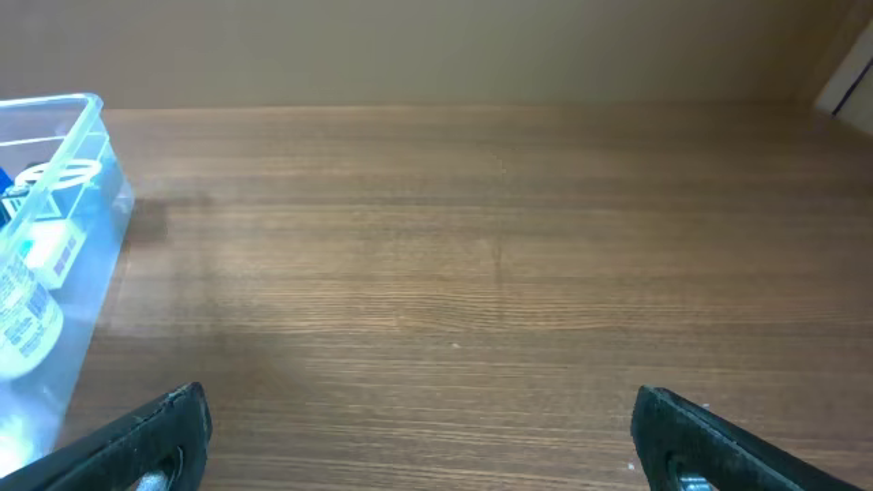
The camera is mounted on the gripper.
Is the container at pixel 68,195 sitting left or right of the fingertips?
left
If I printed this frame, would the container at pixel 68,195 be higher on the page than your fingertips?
yes
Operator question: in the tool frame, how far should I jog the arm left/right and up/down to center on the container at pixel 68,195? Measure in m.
left by 0.279 m, down by 0.034 m
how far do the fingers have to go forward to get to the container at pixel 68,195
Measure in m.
approx. 0.245 m
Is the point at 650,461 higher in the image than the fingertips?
no
